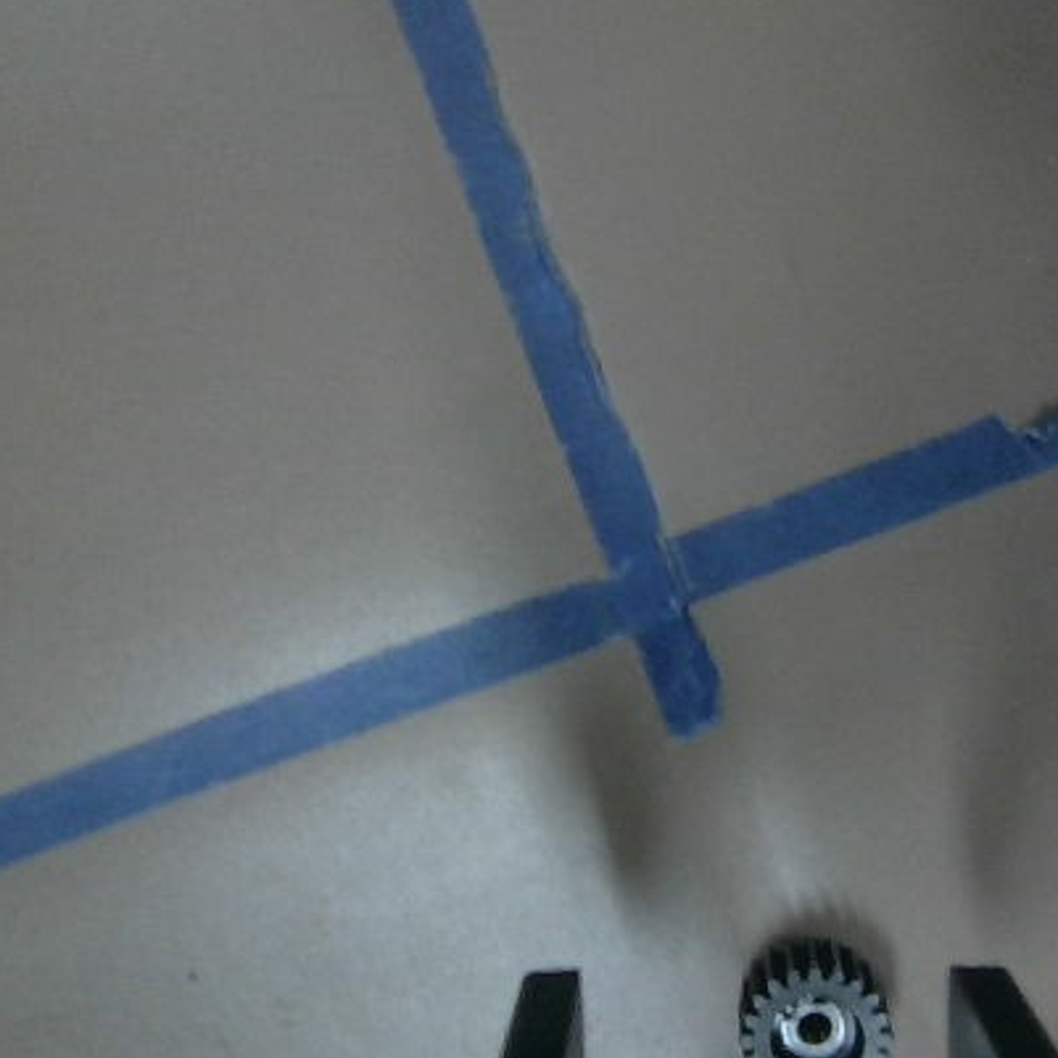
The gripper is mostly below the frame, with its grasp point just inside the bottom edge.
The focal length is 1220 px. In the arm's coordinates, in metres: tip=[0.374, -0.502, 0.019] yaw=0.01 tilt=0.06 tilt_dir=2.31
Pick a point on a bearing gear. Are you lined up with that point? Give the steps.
Bearing gear: at (811, 1011)
Going straight down, the gripper lands at: (762, 994)
Offset right in the picture ≈ 0.007 m
Offset up in the picture ≈ -0.003 m
Picture right, in the arm's axes = (cos(yaw), sin(yaw)) = (cos(0.01), sin(0.01)) = (1.000, 0.010)
Picture up, in the arm's axes = (-sin(yaw), cos(yaw)) = (-0.010, 1.000)
Move = offset right × picture right + offset up × picture up = 0.007 × (1.000, 0.010) + (-0.003) × (-0.010, 1.000) = (0.007, -0.003) m
Target = tip + move = (0.374, -0.502) + (0.007, -0.003) = (0.381, -0.505) m
Length of the move = √(0.007² + (-0.003)²) = 0.008 m
Lined up (within 0.02 m)? 0.008 < 0.02, so yes
